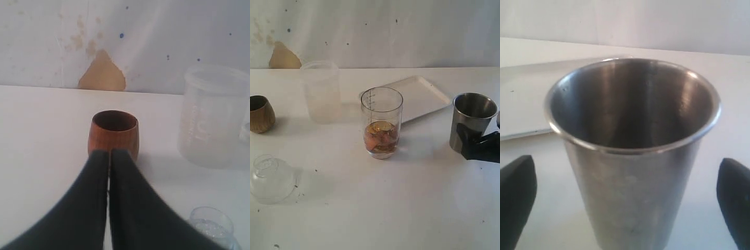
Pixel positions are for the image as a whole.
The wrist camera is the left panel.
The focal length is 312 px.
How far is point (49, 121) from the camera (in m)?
0.596
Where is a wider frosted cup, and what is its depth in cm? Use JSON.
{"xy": [215, 112], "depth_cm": 45.2}
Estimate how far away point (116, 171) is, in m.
0.097
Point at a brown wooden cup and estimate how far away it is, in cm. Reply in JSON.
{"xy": [114, 133], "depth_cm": 41.7}
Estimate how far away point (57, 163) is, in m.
0.470
